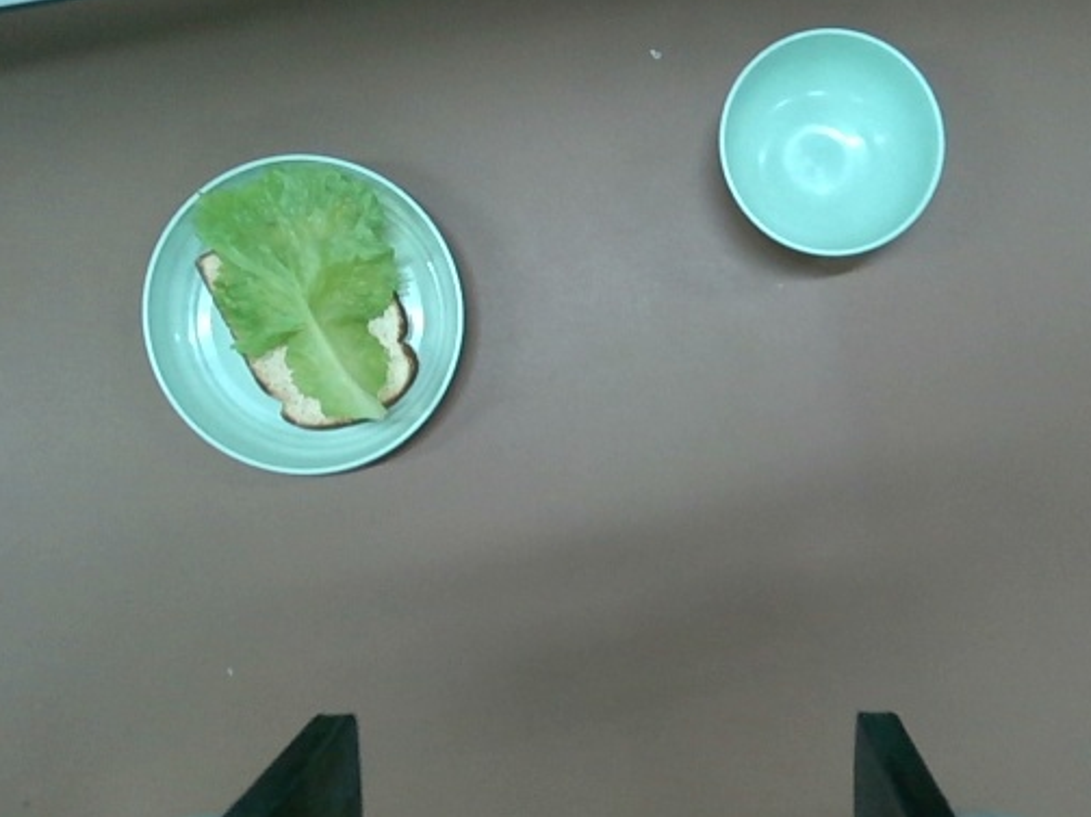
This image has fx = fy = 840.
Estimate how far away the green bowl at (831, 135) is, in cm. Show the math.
True size ≈ 13.7 cm
Edges: (832, 29), (832, 254)
Size in the image = 254 − 29 = 225 px
Depth = focal length × true size ÷ size in the image = 840 × 13.7 ÷ 225 = 51.1 cm
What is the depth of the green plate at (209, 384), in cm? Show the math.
True size ≈ 20.2 cm
Edges: (303, 154), (303, 473)
Size in the image = 473 − 154 = 319 px
Depth = focal length × true size ÷ size in the image = 840 × 20.2 ÷ 319 = 53.2 cm
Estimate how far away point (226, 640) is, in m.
0.556
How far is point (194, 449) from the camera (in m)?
0.551
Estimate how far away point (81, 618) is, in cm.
55.4
